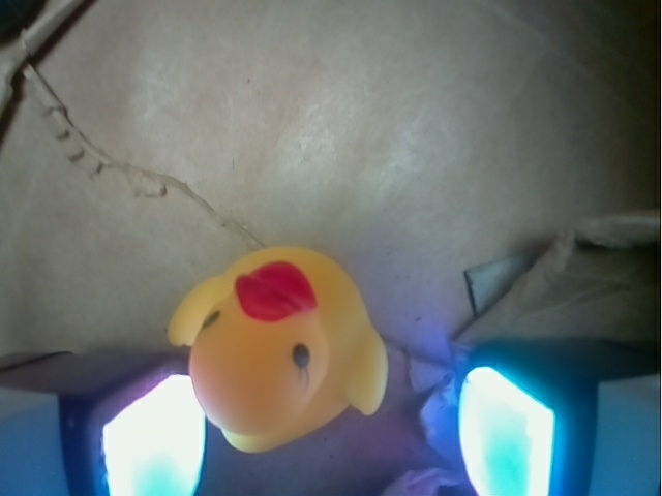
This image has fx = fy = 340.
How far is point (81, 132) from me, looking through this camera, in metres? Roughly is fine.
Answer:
0.07
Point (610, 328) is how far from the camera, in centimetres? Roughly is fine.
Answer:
6
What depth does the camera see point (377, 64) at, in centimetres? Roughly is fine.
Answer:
6
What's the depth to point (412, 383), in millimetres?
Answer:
64
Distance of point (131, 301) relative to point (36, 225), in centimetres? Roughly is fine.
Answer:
3
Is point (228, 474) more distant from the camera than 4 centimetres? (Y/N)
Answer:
Y
